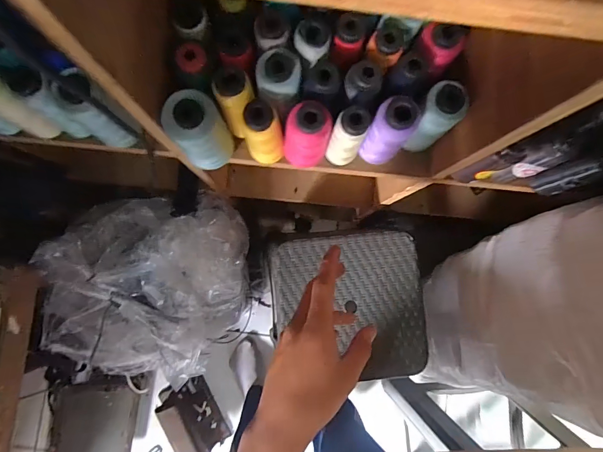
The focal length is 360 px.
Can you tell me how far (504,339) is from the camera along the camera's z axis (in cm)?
51.8

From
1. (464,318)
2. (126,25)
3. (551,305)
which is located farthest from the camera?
(464,318)

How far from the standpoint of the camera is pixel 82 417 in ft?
3.158

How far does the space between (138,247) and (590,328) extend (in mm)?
730

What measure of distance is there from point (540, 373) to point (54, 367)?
3.810ft

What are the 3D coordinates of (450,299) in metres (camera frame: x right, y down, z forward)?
(0.296, 0.146, 0.707)

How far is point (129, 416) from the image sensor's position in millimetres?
1007

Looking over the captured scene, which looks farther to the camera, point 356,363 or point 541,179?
point 541,179

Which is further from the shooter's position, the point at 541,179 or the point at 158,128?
the point at 541,179

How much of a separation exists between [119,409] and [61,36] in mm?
1058

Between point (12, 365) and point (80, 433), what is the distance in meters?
0.744

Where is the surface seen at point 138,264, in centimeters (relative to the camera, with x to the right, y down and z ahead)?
(-32.3, 7.6, 70.6)

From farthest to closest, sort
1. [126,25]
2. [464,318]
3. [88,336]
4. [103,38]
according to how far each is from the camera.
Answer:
[88,336] > [464,318] > [126,25] > [103,38]

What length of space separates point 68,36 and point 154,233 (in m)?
0.565

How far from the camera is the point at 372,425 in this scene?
1.038 m

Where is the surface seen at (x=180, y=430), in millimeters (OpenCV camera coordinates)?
(-306, 520, 906)

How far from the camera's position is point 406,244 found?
2.209ft

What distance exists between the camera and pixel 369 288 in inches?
26.40

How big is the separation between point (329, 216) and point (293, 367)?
3.055 feet

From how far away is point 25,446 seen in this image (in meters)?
0.994

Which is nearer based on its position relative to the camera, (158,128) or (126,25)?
(126,25)

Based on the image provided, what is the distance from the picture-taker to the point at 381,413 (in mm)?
1046

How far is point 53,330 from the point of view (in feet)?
2.289
